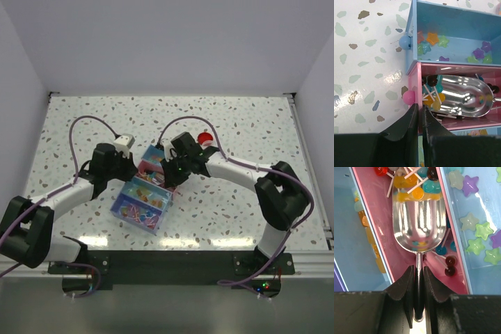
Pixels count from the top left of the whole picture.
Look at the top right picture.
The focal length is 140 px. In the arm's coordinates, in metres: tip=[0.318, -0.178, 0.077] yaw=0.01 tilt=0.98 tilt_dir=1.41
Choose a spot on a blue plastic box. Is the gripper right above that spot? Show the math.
Blue plastic box: at (471, 24)
Spot straight below the gripper: (411, 104)
Gap right in the image: about 0.078 m
Gap up in the image: about 0.117 m
Image right, in the arm's axes = (cos(yaw), sin(yaw)) = (cos(0.01), sin(0.01)) = (1.000, 0.010)
Image up, in the arm's axes = (-sin(yaw), cos(yaw)) = (-0.010, 1.000)
Move = gap right * image right + gap up * image up = 0.078 * (1.000, 0.010) + 0.117 * (-0.010, 1.000) = (0.077, 0.118) m
New position = tip + move = (0.318, -0.178) + (0.077, 0.118) = (0.395, -0.060) m
Length of the move = sqrt(0.077^2 + 0.118^2) = 0.141 m
Lined up (within 0.02 m)? 0.141 >= 0.02, so no
